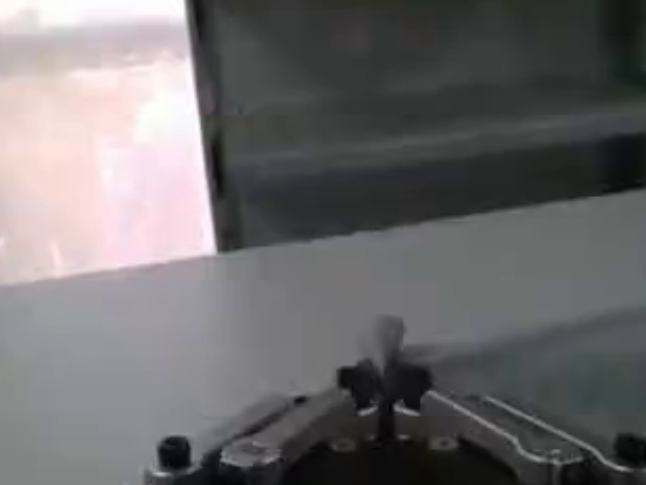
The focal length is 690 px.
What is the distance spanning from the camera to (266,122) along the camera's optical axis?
1345 millimetres

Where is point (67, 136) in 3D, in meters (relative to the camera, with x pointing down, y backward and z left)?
(-0.249, -1.620, 0.598)

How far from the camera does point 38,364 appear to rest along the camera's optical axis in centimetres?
42.7

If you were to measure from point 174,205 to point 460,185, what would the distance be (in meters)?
0.69

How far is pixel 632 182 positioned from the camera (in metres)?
1.56

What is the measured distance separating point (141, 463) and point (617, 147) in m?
1.50

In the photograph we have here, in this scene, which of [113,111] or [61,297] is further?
[113,111]

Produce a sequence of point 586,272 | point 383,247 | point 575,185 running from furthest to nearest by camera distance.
point 575,185
point 383,247
point 586,272

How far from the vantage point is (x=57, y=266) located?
1.73 metres

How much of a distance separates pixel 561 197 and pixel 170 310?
4.309 feet

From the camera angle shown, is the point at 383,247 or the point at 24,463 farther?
the point at 383,247

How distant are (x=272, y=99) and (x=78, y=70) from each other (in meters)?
0.48

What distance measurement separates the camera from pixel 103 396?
390mm

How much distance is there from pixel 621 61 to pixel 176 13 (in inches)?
39.84

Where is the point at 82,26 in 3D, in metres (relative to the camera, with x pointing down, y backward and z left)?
(-0.488, -1.540, 0.541)

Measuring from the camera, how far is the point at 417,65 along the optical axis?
148.6 centimetres

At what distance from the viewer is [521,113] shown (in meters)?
1.24

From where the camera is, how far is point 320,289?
49.2 cm

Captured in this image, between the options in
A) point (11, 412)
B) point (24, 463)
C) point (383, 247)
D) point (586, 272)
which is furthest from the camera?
point (383, 247)

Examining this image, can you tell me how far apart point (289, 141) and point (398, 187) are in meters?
0.41

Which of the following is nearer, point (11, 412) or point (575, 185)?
point (11, 412)

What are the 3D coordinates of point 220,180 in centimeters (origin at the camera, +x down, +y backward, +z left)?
(-9.0, -100.2, 14.8)

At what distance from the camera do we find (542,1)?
1.49m
